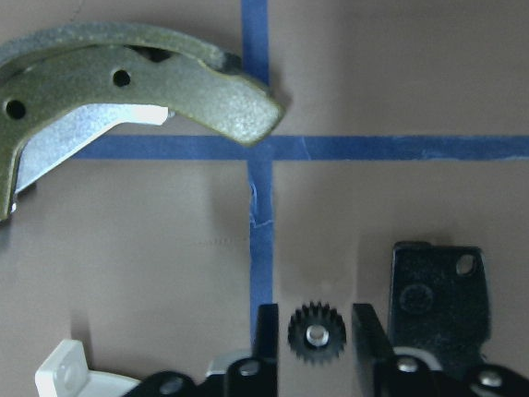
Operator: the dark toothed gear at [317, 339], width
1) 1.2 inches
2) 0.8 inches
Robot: 2)
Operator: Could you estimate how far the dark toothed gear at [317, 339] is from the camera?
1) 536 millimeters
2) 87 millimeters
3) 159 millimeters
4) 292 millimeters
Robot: 3)
